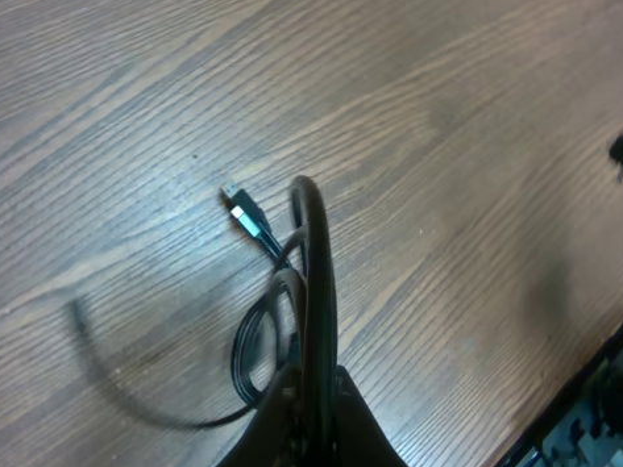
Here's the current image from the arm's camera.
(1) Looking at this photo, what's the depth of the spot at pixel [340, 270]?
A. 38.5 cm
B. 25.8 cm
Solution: A
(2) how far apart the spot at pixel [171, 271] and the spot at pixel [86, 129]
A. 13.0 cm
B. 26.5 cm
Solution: A
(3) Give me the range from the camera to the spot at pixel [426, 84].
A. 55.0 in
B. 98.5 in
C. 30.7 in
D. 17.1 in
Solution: D
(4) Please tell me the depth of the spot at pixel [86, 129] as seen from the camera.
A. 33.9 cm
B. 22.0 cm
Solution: A
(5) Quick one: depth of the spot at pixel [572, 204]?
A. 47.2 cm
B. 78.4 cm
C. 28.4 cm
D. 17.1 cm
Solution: A
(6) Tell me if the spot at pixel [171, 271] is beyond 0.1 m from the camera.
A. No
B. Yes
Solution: B
